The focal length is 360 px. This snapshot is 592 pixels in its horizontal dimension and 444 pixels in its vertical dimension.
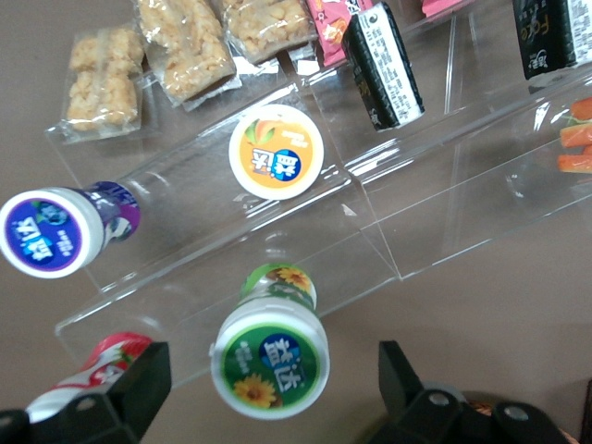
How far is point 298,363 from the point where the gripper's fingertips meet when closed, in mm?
15

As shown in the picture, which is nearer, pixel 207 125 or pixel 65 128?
pixel 65 128

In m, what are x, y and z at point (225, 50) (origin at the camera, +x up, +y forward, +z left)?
(0.149, 0.307, 0.065)

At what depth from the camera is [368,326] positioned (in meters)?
0.409

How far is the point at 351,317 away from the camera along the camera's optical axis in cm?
40.8

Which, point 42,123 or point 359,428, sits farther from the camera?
point 359,428

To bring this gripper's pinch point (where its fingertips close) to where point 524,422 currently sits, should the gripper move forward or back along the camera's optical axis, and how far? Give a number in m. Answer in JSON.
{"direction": "back", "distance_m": 0.069}

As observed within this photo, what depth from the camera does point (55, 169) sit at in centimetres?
37.3

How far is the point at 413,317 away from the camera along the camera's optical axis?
408 mm

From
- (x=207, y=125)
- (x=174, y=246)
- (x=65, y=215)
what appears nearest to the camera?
(x=65, y=215)

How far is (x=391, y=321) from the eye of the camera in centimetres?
40.9

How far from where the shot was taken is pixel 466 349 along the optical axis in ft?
1.364

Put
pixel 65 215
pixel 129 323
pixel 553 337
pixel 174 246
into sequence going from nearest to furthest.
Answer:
pixel 65 215 < pixel 129 323 < pixel 174 246 < pixel 553 337

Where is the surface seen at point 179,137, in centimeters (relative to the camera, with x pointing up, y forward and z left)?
(8.8, 36.6, 12.4)

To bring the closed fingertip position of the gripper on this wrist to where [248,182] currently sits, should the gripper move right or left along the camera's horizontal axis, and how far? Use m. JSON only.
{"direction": "left", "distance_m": 0.021}

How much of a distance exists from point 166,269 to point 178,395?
0.255 metres

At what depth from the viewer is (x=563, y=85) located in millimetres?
224

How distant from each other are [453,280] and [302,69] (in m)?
0.280

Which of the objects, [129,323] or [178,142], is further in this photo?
[178,142]

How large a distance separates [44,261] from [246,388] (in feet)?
0.489

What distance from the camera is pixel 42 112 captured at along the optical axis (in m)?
0.363

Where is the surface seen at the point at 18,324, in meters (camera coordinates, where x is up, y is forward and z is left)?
(-0.117, 0.404, 0.322)

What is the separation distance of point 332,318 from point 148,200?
0.791ft

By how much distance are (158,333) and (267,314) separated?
134 millimetres

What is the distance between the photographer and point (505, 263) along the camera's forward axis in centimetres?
39.7

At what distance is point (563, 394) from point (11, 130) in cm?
69.2

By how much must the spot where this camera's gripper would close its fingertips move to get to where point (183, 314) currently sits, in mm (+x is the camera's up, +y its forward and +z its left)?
(-11, 95, 72)
